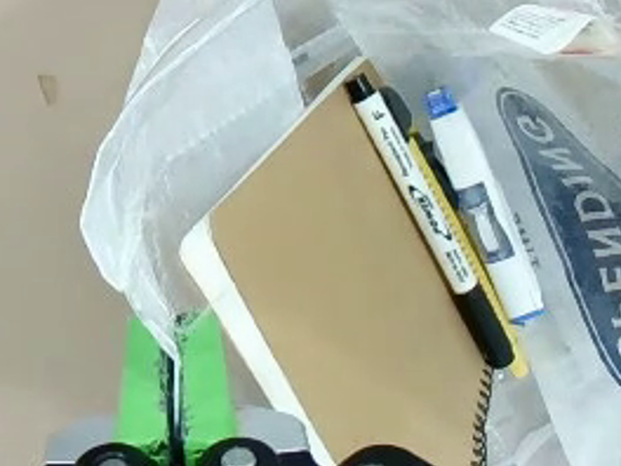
Please tell me the depth of the surface at (57, 116) as seen from the camera. Report lengths in m. Use a full sentence.
The z-distance from the camera to the surface at (57, 116) is 0.327 m.

Looking from the camera, how much further away is the surface at (31, 128) than the surface at (137, 464) (m)? Use a full sentence.
Measured from the camera, the surface at (31, 128) sits behind the surface at (137, 464) by 0.219 m.

Order the surface at (118, 443) and the surface at (48, 417) by distance to the camera: which is closest? Use a full sentence.
Out of the surface at (118, 443) and the surface at (48, 417), closest to the camera is the surface at (118, 443).

Depth to the surface at (31, 380), please. Report lengths in m. Use a full sentence.
The camera sees the surface at (31, 380) at a depth of 0.336 m.

I want to know how far the surface at (45, 62) is from the camera. Report lengths in m. Use a full sentence.
From the viewpoint of this photo, the surface at (45, 62) is 0.323 m away.

